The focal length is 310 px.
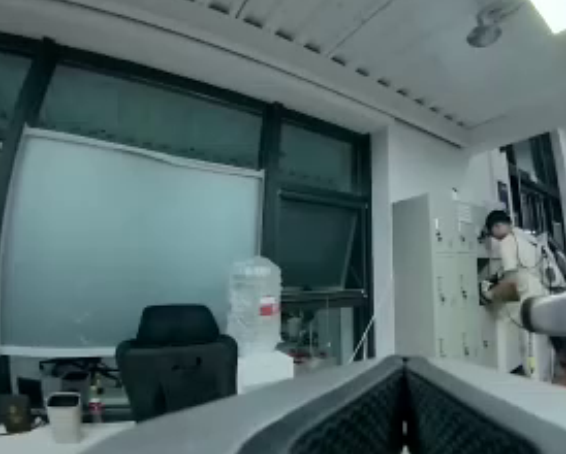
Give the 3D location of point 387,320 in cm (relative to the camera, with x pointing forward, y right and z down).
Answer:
(233.3, 78.7, 76.1)

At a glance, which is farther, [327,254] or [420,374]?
[327,254]

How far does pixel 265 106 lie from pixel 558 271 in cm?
260.0

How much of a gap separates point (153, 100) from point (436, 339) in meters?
2.58

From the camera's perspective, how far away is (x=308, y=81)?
223.9 centimetres

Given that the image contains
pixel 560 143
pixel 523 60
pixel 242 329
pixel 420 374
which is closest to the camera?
pixel 420 374

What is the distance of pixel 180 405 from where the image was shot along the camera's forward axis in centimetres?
111.3

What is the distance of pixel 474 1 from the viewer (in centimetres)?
138.3

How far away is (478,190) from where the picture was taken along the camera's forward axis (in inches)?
119.80

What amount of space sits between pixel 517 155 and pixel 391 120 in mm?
3599

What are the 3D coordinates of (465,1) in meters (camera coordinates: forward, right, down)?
(1.406, 1.019, -1.419)

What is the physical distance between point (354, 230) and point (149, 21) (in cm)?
216.5

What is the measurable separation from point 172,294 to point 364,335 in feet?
5.03

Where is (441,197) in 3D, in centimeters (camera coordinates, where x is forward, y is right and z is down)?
(209.4, 115.3, -21.9)

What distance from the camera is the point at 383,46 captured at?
78.37 inches

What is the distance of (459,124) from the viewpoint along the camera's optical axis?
9.485ft

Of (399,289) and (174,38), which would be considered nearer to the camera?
(174,38)

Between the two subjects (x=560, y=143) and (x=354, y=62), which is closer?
(x=354, y=62)

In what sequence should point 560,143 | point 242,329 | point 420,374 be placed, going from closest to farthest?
point 420,374 → point 242,329 → point 560,143

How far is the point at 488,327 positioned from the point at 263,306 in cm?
186.7

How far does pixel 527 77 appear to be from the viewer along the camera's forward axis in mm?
1894

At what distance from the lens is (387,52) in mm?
2040

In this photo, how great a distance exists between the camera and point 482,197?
3081 millimetres
